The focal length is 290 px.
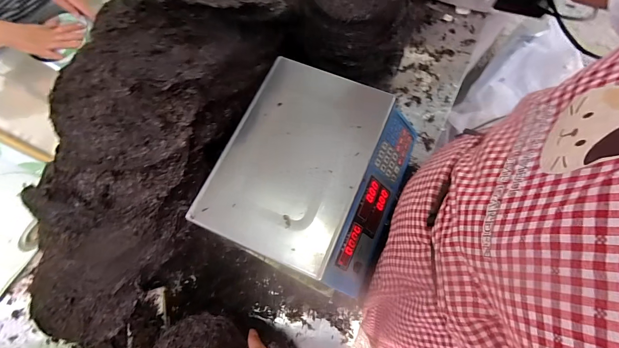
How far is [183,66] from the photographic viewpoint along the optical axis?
1.332 feet

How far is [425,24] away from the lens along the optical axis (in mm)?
816

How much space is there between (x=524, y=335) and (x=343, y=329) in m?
0.442

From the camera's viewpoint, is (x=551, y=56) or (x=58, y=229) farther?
(x=551, y=56)

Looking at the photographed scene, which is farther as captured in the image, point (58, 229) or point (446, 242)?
point (58, 229)

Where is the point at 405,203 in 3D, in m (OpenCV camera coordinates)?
(0.135, 0.042, 0.413)

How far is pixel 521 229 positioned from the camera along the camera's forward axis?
0.184 metres

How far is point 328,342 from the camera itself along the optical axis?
55.7 cm

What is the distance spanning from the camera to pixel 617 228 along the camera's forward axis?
0.460 ft

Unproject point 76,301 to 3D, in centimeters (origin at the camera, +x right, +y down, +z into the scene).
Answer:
(-41.7, 22.9, 52.6)

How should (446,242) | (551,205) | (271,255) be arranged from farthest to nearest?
(271,255) > (446,242) > (551,205)

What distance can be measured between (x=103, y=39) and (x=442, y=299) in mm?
522

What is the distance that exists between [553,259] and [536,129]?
115 millimetres

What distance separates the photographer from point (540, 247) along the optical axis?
16.8cm

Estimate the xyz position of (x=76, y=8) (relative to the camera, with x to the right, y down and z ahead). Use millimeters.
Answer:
(-591, -419, 744)

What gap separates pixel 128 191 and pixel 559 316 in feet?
1.622

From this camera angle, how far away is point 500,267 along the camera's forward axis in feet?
0.636

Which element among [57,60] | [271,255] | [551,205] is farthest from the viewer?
[57,60]

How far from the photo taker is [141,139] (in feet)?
1.310

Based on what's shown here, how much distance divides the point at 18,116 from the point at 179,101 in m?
0.792

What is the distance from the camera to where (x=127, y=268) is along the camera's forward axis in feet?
1.580

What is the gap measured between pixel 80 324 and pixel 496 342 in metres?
0.637

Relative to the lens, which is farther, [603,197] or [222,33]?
[222,33]
